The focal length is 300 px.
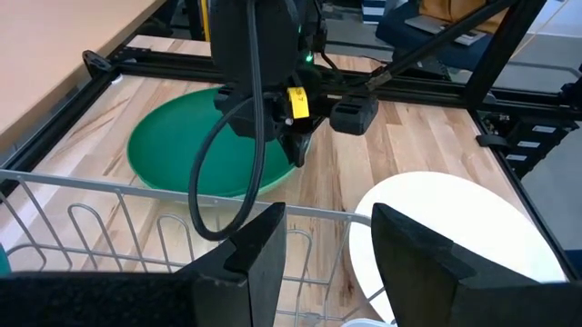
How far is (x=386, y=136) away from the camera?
52.6cm

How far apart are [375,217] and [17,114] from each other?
2.115ft

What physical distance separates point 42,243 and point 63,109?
0.801ft

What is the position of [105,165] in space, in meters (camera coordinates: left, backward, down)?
(0.274, -0.426, -0.001)

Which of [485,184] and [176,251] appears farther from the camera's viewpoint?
[485,184]

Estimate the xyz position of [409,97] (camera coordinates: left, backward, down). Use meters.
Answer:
(-0.237, -0.596, -0.140)

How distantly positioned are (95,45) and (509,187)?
88.7 centimetres

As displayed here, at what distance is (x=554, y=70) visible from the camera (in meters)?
2.190

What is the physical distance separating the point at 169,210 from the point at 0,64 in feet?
1.803

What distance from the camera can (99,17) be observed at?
2.559ft

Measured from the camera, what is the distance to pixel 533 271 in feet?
1.068

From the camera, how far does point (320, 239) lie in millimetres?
373

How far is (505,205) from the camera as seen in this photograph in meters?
0.372

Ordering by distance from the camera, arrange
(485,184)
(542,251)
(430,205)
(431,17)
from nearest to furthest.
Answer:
(542,251) < (430,205) < (485,184) < (431,17)

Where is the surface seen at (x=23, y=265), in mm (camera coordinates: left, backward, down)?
(295, -318, 109)

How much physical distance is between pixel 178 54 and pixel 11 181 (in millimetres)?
392

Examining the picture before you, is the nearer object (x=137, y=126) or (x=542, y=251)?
(x=542, y=251)

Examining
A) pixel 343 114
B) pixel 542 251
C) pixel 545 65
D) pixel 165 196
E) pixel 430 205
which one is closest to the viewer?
pixel 165 196

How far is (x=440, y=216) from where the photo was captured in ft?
1.282

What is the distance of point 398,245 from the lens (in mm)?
78

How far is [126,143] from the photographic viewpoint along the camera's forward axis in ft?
1.511

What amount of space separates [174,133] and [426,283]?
0.471m

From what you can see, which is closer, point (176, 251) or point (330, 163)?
point (176, 251)
